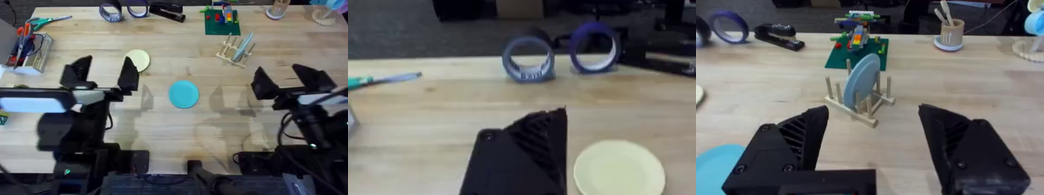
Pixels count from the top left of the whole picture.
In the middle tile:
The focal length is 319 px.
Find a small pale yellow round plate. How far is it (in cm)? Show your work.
Location: (620, 171)
Opposite edges: (572, 172), (664, 172)
Size in pixels = 664 − 572 = 92 px
Actual size ≈ 11.6 cm
Distance = focal length × actual size ÷ size in pixels = 319 × 11.6 ÷ 92 = 40.2 cm
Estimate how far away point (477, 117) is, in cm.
52.0
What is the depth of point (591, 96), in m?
0.560
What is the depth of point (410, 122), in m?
0.511
